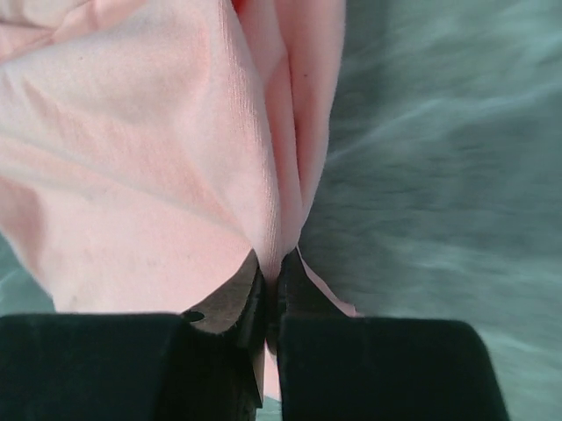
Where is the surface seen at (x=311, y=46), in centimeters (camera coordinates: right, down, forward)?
(0.8, -5.5, 11.8)

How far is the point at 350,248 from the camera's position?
0.536 feet

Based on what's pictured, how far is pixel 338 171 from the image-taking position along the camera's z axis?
5.72 inches

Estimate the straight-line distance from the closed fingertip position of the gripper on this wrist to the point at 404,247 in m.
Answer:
0.06

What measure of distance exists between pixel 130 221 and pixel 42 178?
6.7 centimetres

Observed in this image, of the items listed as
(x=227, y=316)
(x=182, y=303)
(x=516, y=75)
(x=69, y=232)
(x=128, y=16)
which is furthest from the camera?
(x=69, y=232)

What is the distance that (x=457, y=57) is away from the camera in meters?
0.11

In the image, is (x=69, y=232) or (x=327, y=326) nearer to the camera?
(x=327, y=326)

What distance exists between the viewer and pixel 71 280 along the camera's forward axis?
0.818 ft

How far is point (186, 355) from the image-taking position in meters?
0.04

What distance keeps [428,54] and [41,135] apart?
18.9cm

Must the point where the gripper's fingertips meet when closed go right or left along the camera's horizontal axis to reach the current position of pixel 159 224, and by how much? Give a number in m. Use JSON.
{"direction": "left", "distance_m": 0.064}

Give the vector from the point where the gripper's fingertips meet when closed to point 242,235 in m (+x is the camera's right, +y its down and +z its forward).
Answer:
(-0.016, -0.006, 0.013)

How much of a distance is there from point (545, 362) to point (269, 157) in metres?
0.15

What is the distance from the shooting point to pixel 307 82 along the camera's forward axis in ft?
0.40

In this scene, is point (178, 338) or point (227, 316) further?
point (227, 316)

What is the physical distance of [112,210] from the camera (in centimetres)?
19.8

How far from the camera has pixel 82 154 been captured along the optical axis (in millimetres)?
176

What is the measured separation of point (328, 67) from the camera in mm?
118

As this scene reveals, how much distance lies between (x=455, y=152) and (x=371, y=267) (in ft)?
0.22

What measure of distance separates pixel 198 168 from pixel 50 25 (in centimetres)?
9.3

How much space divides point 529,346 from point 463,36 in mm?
136

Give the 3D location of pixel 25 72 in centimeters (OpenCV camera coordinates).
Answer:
(-12.4, -6.4, 16.1)

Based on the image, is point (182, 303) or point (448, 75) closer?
point (448, 75)

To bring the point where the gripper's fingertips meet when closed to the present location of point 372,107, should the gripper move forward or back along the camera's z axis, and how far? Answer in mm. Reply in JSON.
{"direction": "back", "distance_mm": 22}

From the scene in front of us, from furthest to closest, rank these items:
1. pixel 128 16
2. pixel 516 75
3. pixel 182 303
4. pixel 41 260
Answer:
pixel 41 260
pixel 182 303
pixel 128 16
pixel 516 75

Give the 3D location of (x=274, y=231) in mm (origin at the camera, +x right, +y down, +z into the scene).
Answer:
(-5, 8, 128)
